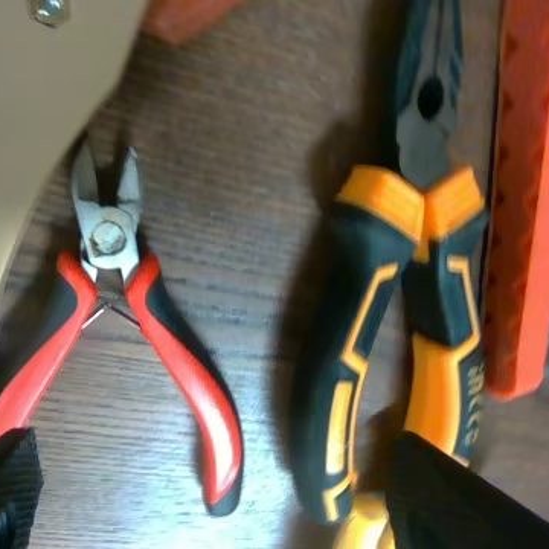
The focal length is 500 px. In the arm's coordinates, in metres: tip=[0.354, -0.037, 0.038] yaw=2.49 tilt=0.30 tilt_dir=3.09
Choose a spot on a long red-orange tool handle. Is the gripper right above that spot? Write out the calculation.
Long red-orange tool handle: pixel (182, 351)
Going straight down, the gripper lands at: (171, 371)
Offset right in the image ≈ 0.002 m
Offset up in the image ≈ 0.005 m
Image right, in the arm's axes = (cos(yaw), sin(yaw)) = (cos(2.49), sin(2.49)) = (-0.795, 0.606)
Image up, in the arm's axes = (-sin(yaw), cos(yaw)) = (-0.606, -0.795)
Move = offset right * image right + offset up * image up = 0.002 * (-0.795, 0.606) + 0.005 * (-0.606, -0.795) = (-0.005, -0.003) m
New position = tip + move = (0.354, -0.037) + (-0.005, -0.003) = (0.349, -0.040) m
Length of the move = sqrt((-0.005)^2 + (-0.003)^2) = 0.006 m
Lined up (within 0.02 m)? 0.006 < 0.02, so yes
